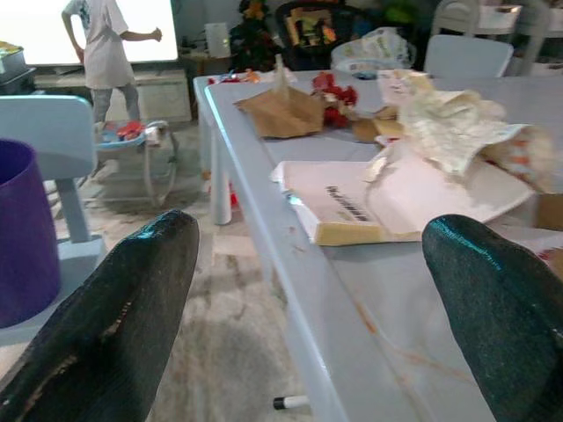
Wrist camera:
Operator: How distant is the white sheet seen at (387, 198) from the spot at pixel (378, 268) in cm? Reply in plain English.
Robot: About 8.1 centimetres, straight-line.
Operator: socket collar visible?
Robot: No.
